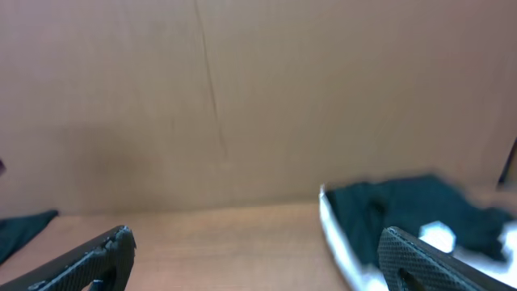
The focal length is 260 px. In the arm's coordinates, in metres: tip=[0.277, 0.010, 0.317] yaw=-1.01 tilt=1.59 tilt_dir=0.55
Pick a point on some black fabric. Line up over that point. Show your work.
Black fabric: pixel (408, 202)
Where the gripper would land: below the image
Offset right in the image ≈ 0.233 m
Offset up in the image ≈ 0.300 m
Image right, in the arm's axes = (cos(yaw), sin(yaw)) = (cos(-1.01), sin(-1.01)) = (0.532, -0.847)
Image up, in the arm's axes = (-sin(yaw), cos(yaw)) = (0.847, 0.532)
Move = offset right × image right + offset up × image up = 0.233 × (0.532, -0.847) + 0.300 × (0.847, 0.532) = (0.378, -0.038) m
Goal = tip + move = (0.277, 0.010) + (0.378, -0.038) = (0.655, -0.028) m
Length of the move = √(0.378² + (-0.038)²) = 0.380 m
Lined up before moving (within 0.02 m)? 0.380 ≥ 0.02, so no
